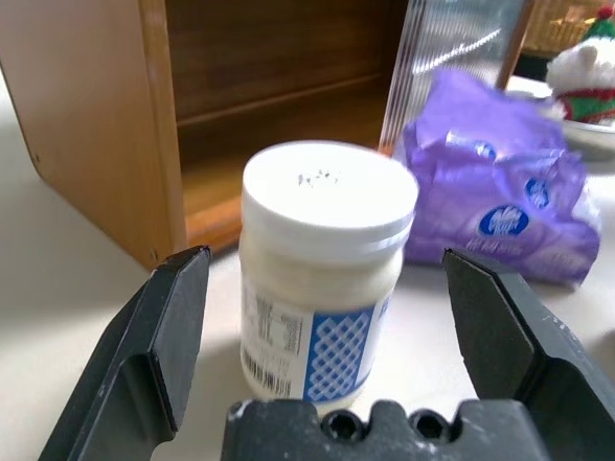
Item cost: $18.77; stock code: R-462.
Estimate depth: pixel column 172, row 213.
Answer:
~19.2 centimeters
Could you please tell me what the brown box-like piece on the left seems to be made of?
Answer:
It seems to be made of wood.
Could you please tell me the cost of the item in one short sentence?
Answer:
The item costs $18.77.
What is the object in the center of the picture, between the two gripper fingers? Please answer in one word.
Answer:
Jar
What is the distance between the camera and the toy at column 593, row 75?
Answer:
~41.1 centimeters
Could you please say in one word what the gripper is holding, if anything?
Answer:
Nothing
